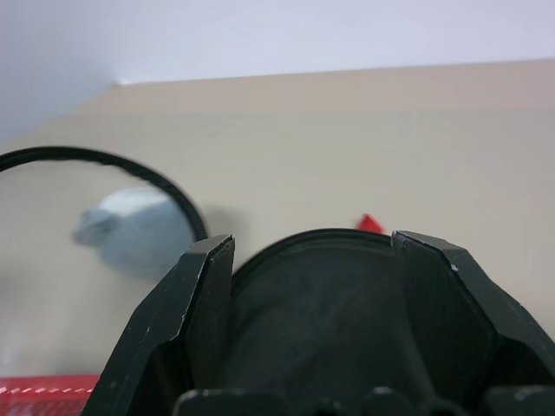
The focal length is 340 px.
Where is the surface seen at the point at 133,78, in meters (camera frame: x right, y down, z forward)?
(-0.319, -0.294, 0.772)

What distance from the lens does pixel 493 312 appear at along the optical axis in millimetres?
62

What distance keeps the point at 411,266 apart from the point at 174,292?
6.0cm

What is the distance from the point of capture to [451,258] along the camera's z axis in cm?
7.4

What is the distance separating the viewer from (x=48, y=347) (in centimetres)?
23.9

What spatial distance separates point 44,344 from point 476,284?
28.1cm

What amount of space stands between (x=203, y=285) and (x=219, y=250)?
0.59 inches

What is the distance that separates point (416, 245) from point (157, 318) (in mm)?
63

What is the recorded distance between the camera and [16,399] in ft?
0.519

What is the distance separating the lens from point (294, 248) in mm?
243

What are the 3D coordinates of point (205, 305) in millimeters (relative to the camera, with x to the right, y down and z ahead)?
(-14, 20, 70)

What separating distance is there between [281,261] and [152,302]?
0.173 metres

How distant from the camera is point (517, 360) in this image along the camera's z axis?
59mm

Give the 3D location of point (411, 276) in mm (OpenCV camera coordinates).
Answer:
(36, 18, 90)

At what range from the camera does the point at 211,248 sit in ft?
0.266

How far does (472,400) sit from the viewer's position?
6.5 centimetres

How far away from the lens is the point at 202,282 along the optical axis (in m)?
0.070
